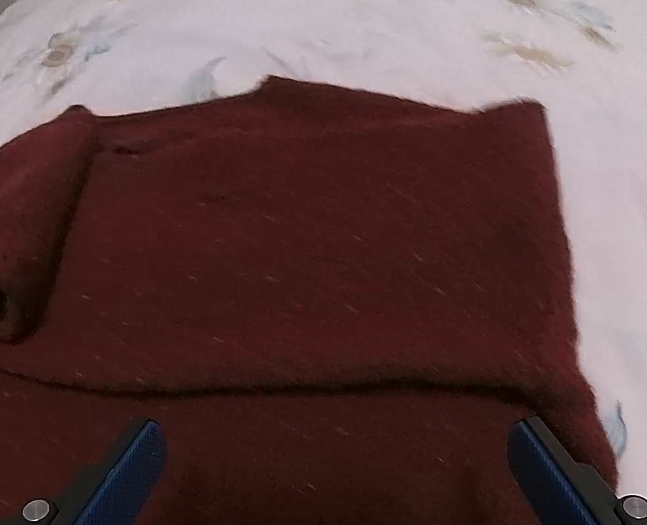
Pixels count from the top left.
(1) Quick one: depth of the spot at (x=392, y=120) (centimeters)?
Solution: That's 23.3 cm.
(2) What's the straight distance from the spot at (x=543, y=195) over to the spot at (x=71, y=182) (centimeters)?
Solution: Estimated: 27.2 cm.
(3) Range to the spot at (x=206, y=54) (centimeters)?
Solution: Approximately 32.8 cm.
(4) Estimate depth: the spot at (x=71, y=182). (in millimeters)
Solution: Looks like 222 mm.
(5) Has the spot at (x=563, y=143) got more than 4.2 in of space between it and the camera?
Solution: Yes
